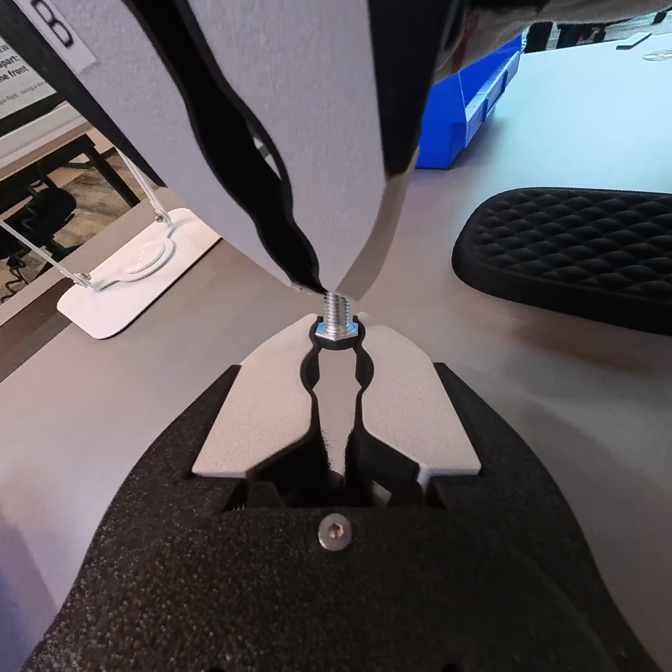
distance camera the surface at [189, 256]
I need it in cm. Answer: 36.8
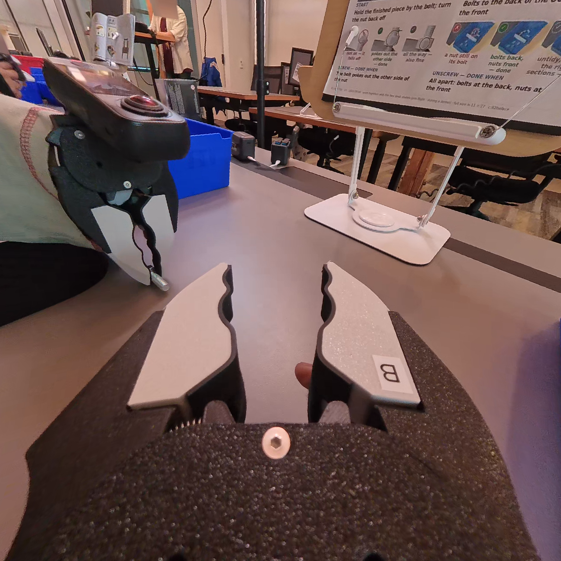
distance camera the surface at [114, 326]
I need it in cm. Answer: 22.0
